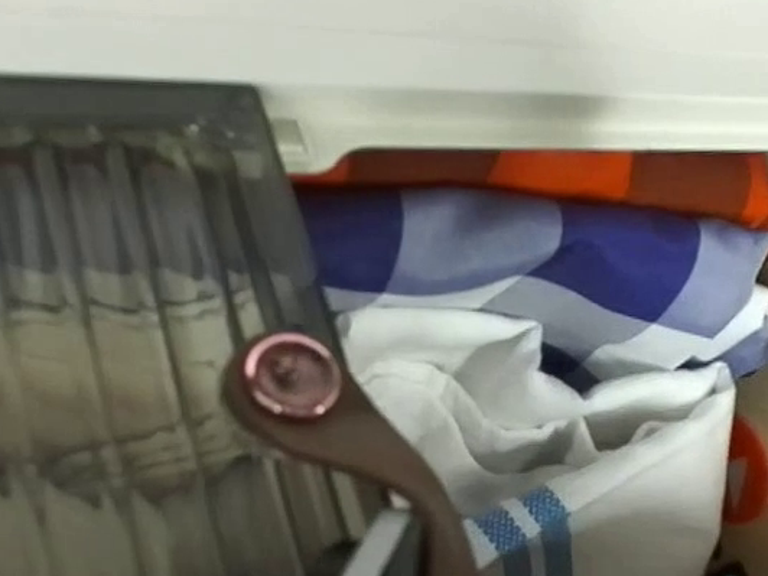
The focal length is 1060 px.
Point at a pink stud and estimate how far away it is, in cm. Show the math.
Location: (290, 368)
Opposite edges: (244, 375), (341, 375)
Size in pixels = 341 - 244 = 97 px
True size ~ 1.5 cm
Distance = focal length * true size / size in pixels = 1060 * 1.5 / 97 = 16.4 cm
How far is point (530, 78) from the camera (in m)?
0.229
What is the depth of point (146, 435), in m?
0.163
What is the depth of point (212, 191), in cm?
18.4
